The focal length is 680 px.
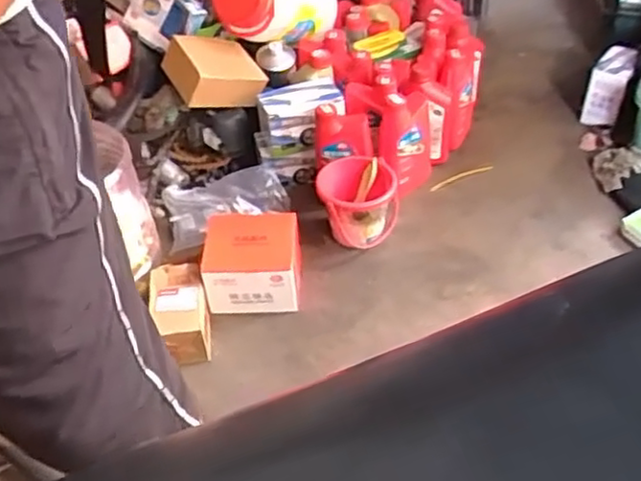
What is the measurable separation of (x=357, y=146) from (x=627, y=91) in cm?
62.3

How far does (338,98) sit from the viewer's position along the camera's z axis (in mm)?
1391

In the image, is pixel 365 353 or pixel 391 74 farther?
pixel 391 74

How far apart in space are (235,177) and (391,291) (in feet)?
1.366

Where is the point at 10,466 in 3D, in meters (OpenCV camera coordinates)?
(-0.474, 0.345, 1.044)

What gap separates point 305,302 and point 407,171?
14.09 inches

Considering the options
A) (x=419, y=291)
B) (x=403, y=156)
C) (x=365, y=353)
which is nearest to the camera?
(x=365, y=353)

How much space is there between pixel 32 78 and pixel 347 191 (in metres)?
0.945

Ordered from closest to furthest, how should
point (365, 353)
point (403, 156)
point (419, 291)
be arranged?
point (365, 353) → point (419, 291) → point (403, 156)

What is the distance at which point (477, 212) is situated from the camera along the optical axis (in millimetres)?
1373

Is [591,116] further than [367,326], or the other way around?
[591,116]

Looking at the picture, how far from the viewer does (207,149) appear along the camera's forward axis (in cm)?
149.6

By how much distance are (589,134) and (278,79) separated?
704 mm

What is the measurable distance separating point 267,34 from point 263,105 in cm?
22.2

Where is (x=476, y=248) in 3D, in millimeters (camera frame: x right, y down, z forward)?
(307, 16, 1340)

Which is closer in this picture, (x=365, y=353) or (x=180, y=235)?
(x=365, y=353)

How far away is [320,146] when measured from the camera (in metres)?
1.311

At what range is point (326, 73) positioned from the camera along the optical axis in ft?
4.726

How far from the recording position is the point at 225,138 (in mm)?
1489

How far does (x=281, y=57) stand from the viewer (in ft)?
5.003

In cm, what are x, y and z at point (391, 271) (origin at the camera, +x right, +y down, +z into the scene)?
(13.9, 6.1, 133.3)

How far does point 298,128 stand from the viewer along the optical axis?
1378 mm

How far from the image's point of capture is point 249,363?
121.7 centimetres
